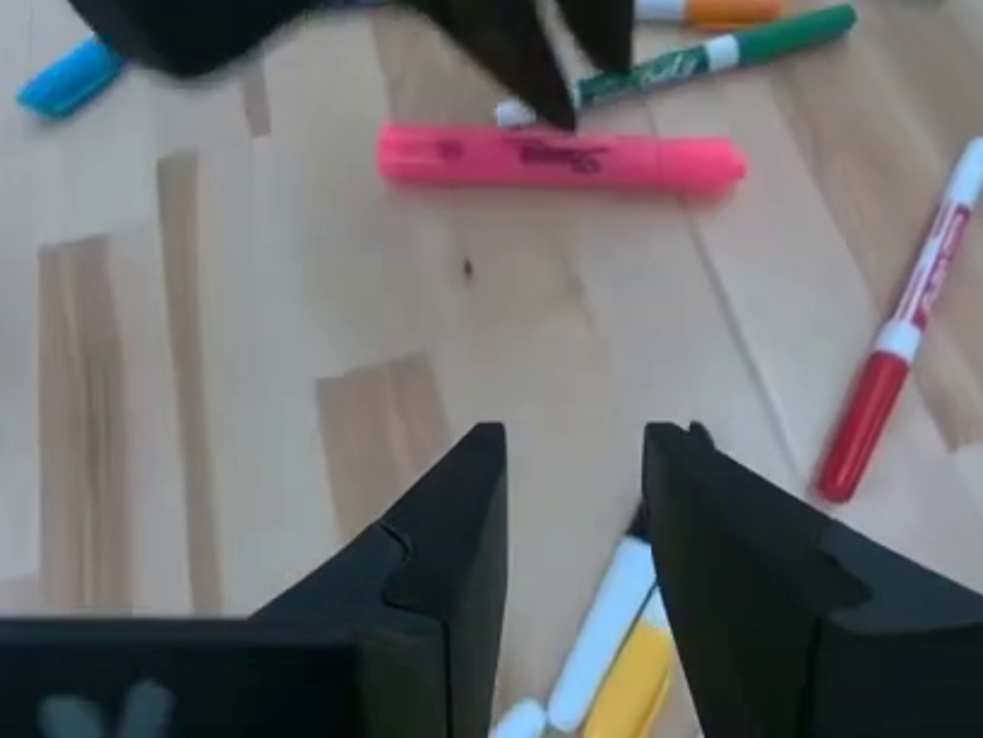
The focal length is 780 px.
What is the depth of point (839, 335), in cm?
24.1
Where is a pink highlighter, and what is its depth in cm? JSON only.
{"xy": [431, 155], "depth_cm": 26.0}
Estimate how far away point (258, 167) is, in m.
0.28
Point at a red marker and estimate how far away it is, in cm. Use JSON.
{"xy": [878, 385], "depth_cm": 22.5}
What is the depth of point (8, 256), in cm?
27.1
